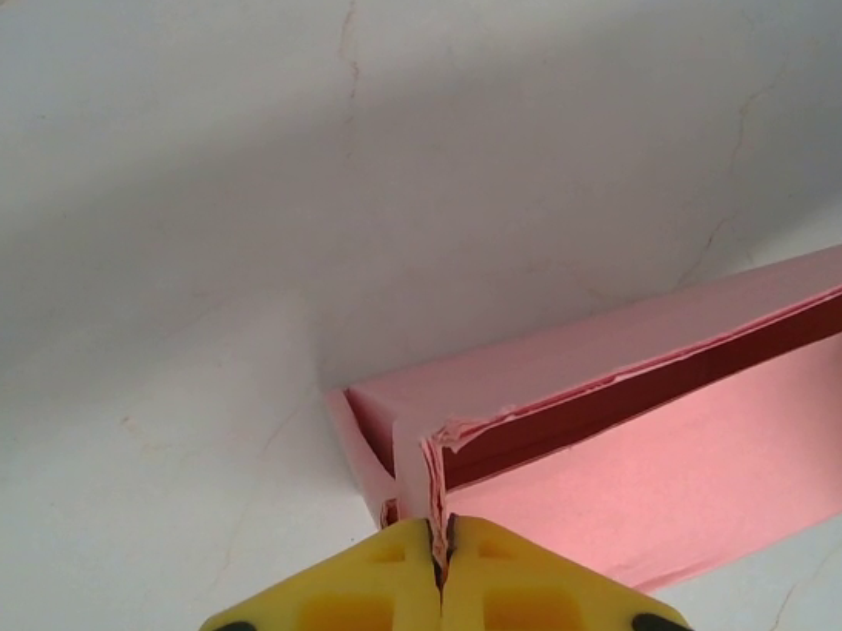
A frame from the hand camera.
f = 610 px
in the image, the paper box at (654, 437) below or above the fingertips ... Above
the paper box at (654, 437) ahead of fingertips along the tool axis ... 3.0cm
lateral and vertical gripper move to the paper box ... Right: 4.2cm and up: 0.0cm
